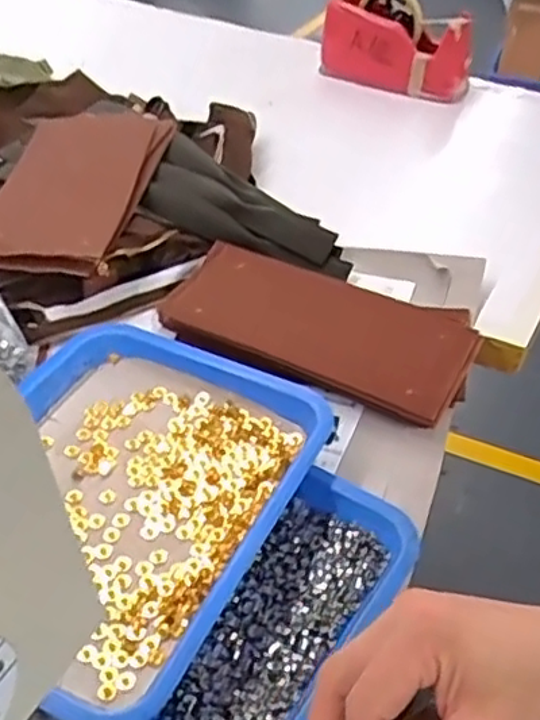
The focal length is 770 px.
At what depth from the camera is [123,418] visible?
0.582 m

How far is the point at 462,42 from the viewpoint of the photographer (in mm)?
977

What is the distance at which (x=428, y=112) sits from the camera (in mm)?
1023

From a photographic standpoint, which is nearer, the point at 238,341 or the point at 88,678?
the point at 88,678

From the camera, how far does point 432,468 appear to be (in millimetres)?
573

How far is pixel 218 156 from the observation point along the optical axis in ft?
2.769

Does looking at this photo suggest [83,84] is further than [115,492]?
Yes

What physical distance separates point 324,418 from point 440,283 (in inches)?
9.19

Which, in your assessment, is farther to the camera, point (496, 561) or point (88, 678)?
point (496, 561)

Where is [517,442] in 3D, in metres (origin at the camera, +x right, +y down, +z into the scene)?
(0.785, 0.261, 2.359)

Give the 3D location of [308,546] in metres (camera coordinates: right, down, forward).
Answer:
(0.027, 0.131, 0.528)

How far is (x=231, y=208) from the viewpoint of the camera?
0.752 m

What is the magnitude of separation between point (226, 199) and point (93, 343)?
0.735ft

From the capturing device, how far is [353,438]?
23.81 inches

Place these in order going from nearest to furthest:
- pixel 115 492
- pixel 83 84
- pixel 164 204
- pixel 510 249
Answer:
pixel 115 492, pixel 164 204, pixel 83 84, pixel 510 249

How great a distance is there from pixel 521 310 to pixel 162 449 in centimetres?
77.9

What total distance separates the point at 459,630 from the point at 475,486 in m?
1.156

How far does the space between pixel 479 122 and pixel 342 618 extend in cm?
75.6

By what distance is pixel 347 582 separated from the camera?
50.7cm

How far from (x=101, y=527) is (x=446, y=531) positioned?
3.352 ft

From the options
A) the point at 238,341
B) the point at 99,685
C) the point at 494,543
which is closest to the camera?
the point at 99,685

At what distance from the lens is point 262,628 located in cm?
48.4

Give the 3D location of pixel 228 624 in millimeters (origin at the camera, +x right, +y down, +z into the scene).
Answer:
(-27, 172, 485)
